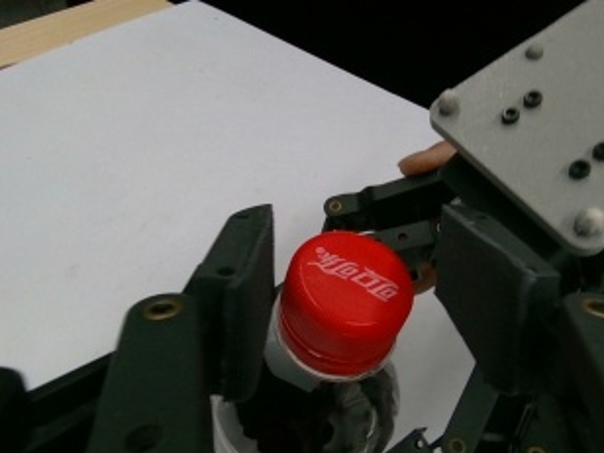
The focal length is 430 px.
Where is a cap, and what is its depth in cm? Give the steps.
Location: (346, 299)
Endpoints: (308, 370), (373, 240)
Size in the image = √((373 − 308)² + (370 − 240)²) = 145 px
Physical size ≈ 3.8 cm
Depth = focal length × physical size / size in the image = 430 × 3.8 / 145 = 11.3 cm
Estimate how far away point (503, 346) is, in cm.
8.1
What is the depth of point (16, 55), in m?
0.42
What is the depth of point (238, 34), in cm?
51.7
